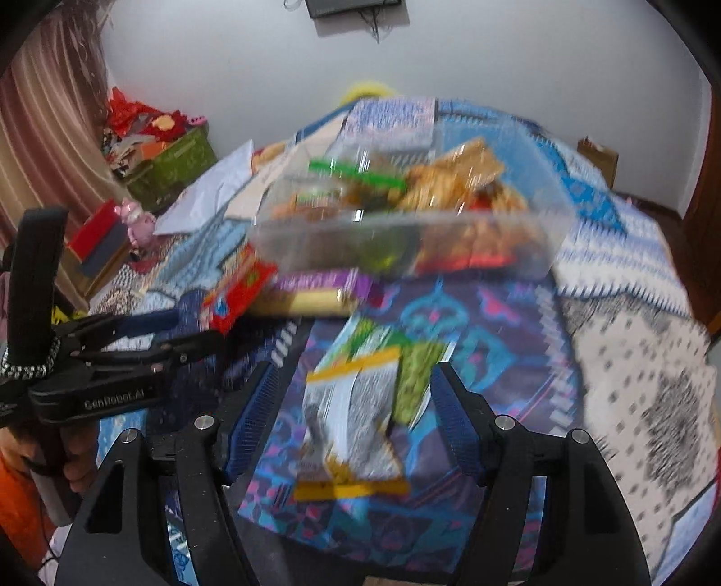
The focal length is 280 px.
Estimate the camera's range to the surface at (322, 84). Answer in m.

1.038 m from the camera.

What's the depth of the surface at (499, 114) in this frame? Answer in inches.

The depth is 16.1 in.

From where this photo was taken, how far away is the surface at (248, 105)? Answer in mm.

The camera is 1158 mm from the surface at (248, 105).

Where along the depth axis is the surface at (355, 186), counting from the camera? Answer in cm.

Roughly 21.5 cm from the viewpoint.

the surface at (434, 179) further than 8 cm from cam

Yes

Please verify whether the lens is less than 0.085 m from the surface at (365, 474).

No

